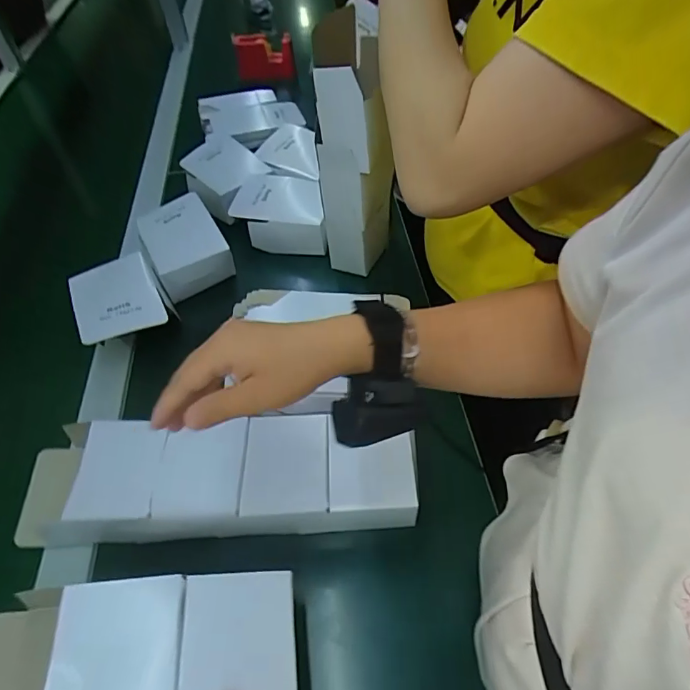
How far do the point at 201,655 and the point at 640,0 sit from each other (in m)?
0.489

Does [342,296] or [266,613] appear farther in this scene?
[342,296]

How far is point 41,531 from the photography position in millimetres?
450

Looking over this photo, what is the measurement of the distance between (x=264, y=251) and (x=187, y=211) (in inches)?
4.89

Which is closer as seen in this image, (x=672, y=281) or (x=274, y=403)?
(x=672, y=281)

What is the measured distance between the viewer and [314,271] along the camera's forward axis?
744mm

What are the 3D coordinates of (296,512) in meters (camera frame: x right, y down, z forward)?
(-0.044, 0.152, 0.436)

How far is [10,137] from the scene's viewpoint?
4.551ft

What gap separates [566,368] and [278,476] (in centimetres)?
26.8

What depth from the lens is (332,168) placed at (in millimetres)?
587

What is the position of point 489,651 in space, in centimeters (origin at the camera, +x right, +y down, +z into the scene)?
(9.7, 20.6, 32.3)

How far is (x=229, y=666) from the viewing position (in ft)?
1.127

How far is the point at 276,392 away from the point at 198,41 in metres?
1.087

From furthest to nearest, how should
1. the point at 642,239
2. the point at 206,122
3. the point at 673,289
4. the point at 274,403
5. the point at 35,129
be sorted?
1. the point at 35,129
2. the point at 206,122
3. the point at 274,403
4. the point at 642,239
5. the point at 673,289

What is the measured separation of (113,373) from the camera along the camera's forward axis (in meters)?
0.597

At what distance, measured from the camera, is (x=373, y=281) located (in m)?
0.841

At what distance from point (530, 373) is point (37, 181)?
1.656 m

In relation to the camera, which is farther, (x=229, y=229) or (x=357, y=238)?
(x=229, y=229)

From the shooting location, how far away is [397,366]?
321 mm

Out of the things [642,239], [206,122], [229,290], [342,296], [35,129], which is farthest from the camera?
[35,129]

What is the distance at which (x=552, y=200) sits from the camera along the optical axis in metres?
0.427

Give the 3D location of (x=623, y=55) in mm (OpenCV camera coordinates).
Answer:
(153, -160, 264)

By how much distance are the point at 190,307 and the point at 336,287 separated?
0.224 m
